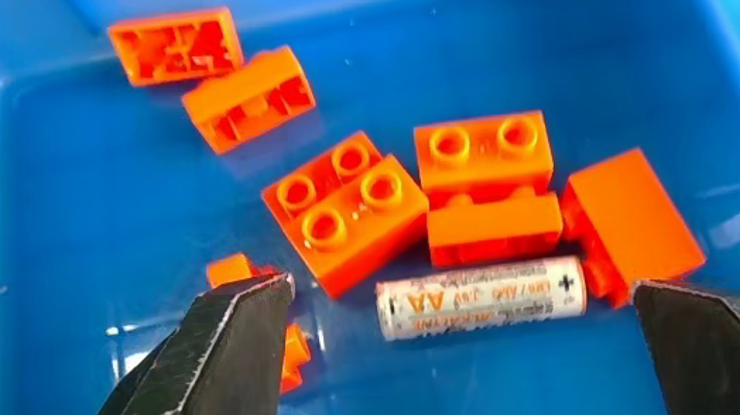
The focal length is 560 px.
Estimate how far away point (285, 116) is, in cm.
15.7
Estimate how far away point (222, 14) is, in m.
0.150
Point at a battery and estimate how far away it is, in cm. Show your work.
Position in the image: (479, 298)
Edge pixels: (377, 312), (585, 284)
Size in the image = √((585 - 377)² + (312 - 284)²) = 210 px
Real size ≈ 4.7 cm
Distance from the camera = focal length × real size / size in the image = 560 × 4.7 / 210 = 12.5 cm
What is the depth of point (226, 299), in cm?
7.9
